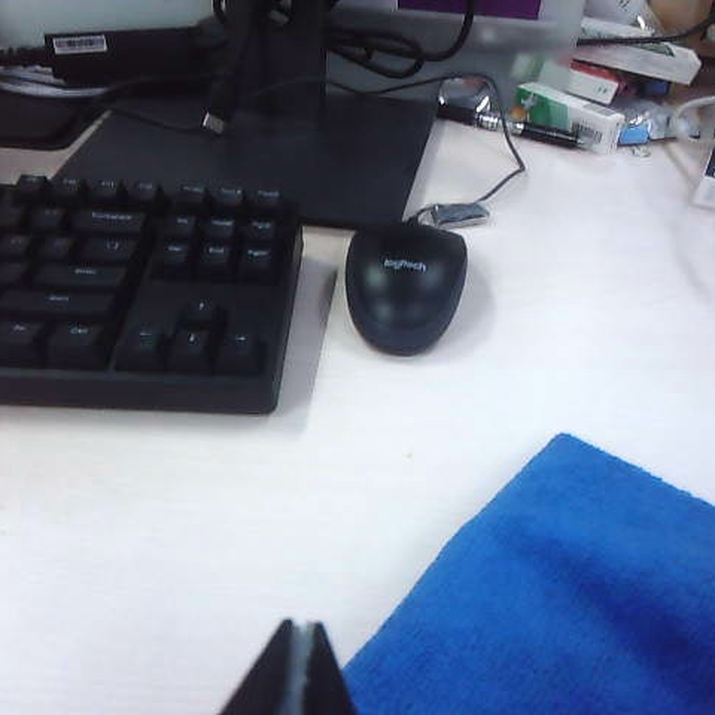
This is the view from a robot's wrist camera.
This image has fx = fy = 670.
the mouse width (real): 2 inches
deeper object, the rag vs the mouse: the mouse
